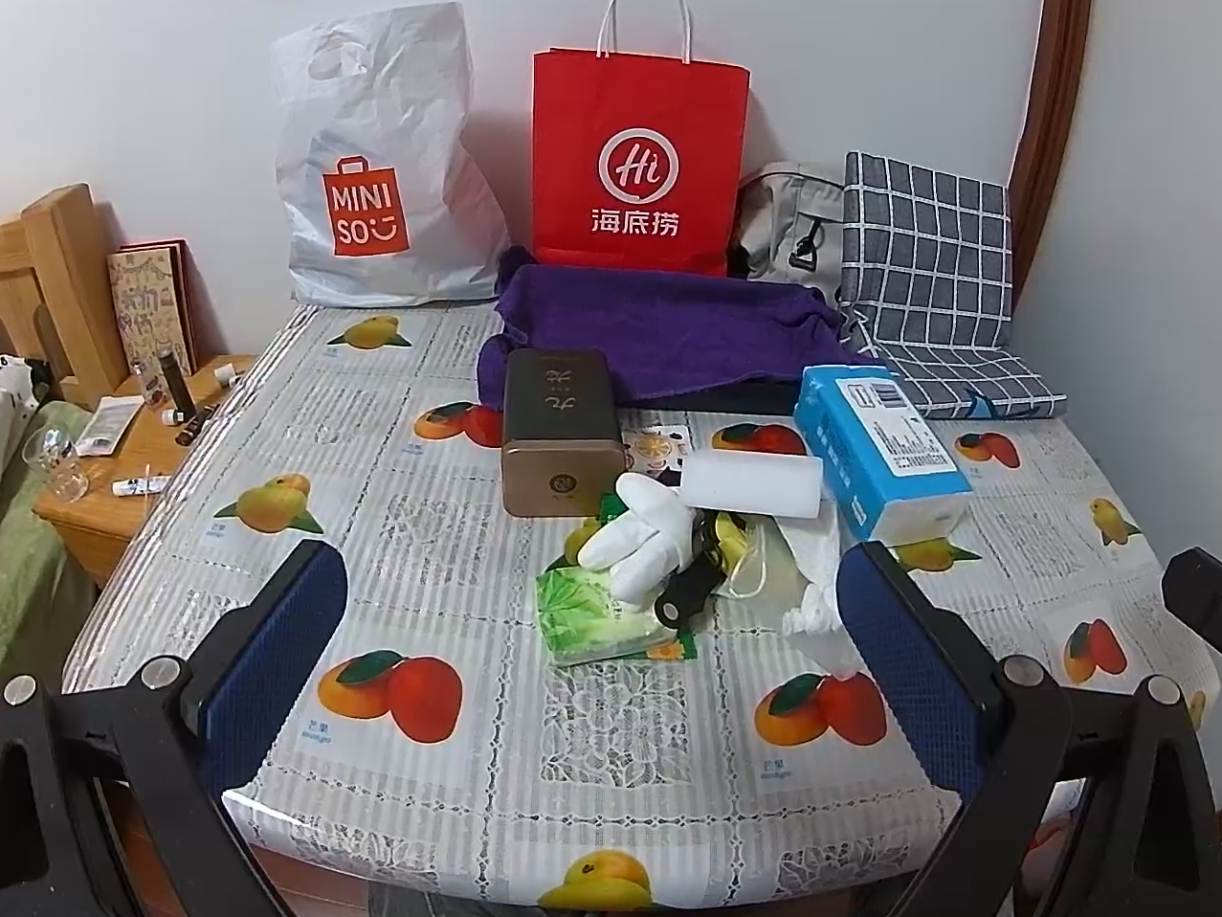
For the green tissue pack at pixel column 594, row 623 versus the purple towel at pixel column 660, row 334 in the camera frame, the vertical direction is down.
Toward the green tissue pack at pixel column 594, row 623, the brown tin at pixel column 556, row 431 must move in the image in this vertical direction: down.
In image terms, the vertical direction the white glove must move to reach the purple towel at pixel column 660, row 334 is up.
Considering only the image's vertical axis, the way the blue tissue pack at pixel column 880, row 450 lies from the green tissue pack at pixel column 594, row 623 is up.
For the purple towel at pixel column 660, row 334 to get to the blue tissue pack at pixel column 880, row 450, it must be dragged across the image to the right.
In this shot, the vertical image direction of the green tissue pack at pixel column 594, row 623 with respect to the white sponge block at pixel column 757, row 484 is down.
the depth move for the purple towel at pixel column 660, row 334 to reach the white sponge block at pixel column 757, row 484, relative to the camera, is closer
